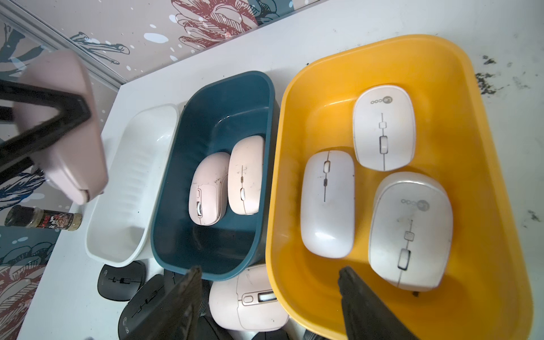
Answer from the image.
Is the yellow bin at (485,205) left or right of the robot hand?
right
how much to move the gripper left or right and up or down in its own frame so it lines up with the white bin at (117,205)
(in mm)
left: 288 mm, down: 131 mm
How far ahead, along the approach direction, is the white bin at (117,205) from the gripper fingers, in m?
about 0.224 m
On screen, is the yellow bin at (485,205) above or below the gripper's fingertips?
above
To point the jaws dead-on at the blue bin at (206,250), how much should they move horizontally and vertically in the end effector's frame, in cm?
left: 9.3 cm, down: 13.4 cm
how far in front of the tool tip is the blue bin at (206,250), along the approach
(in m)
about 0.133 m
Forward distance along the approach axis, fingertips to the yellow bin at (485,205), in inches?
about 1.8 in
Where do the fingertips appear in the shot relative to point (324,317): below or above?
above
